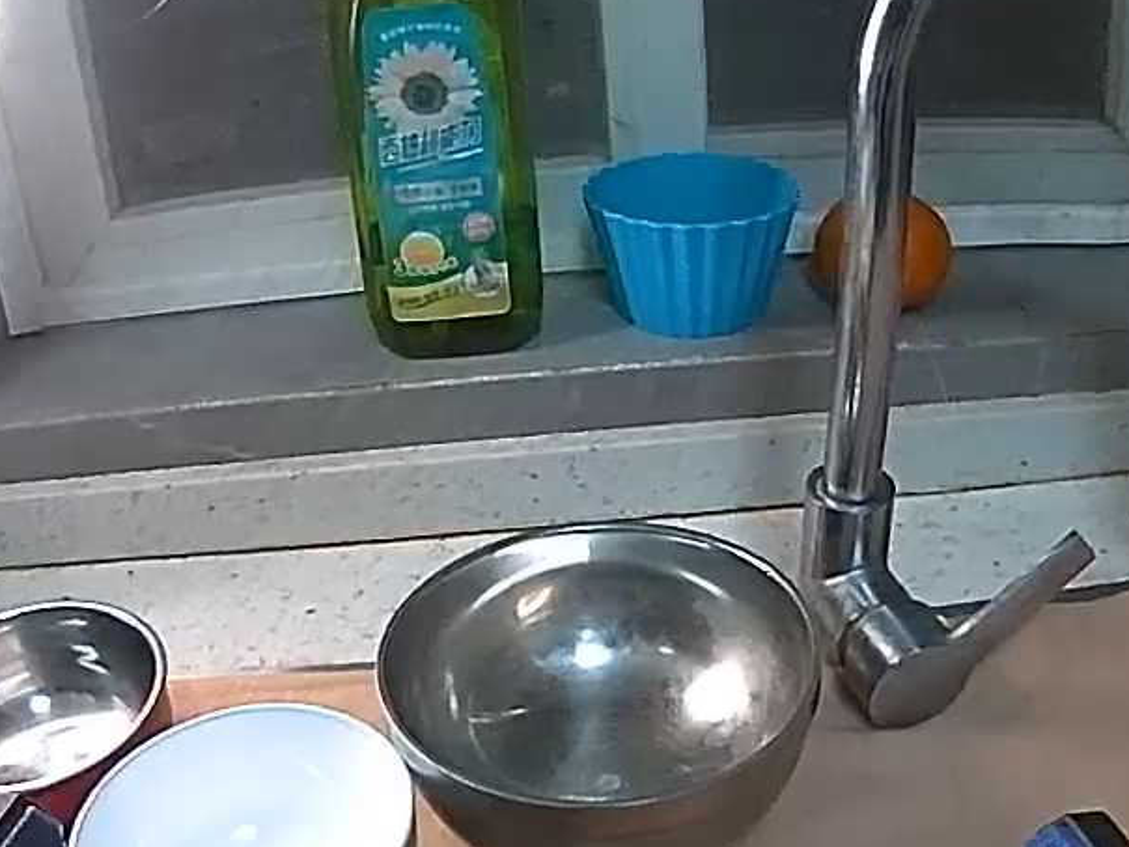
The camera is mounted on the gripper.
Input: If a cursor that belongs on the green bottle at pixel (430, 90) sat on the faucet instead, which way would it be off, left or right?
Output: right
Input: If you had to point to where the faucet is, would you point right or left of centre?
Output: right
